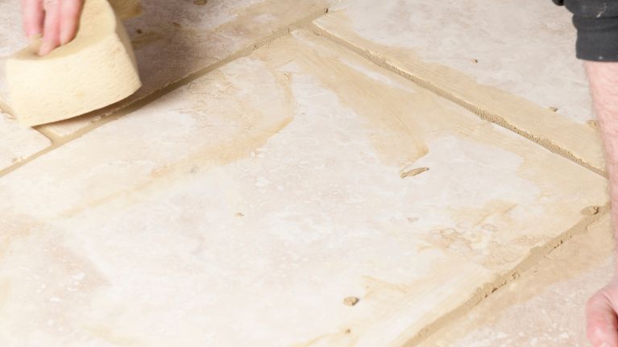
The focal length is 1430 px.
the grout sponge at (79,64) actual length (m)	0.15
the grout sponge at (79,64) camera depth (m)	1.30
